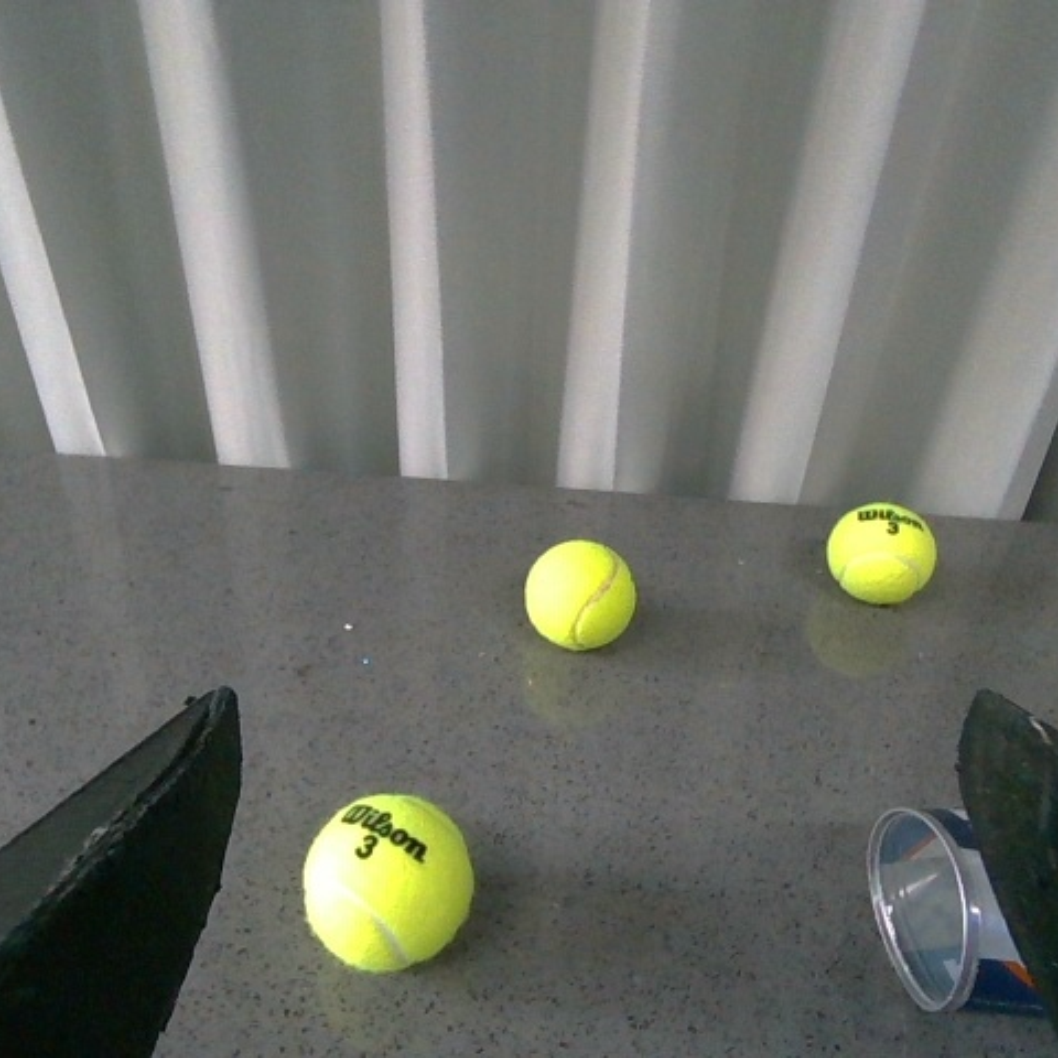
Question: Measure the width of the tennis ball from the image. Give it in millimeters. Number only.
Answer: 67

